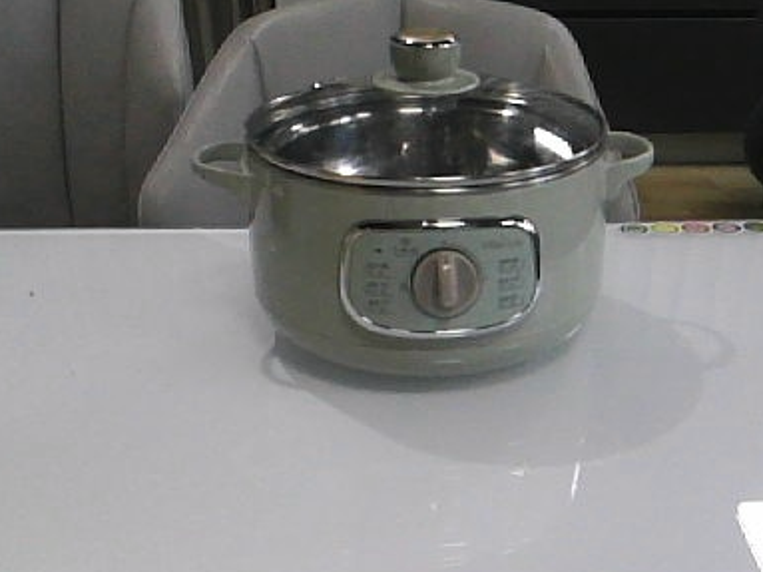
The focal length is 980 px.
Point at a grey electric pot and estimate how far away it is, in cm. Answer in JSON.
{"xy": [427, 202], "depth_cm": 56.3}
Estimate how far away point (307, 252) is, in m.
0.599
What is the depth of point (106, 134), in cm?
142.4
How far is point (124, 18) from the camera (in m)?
1.364
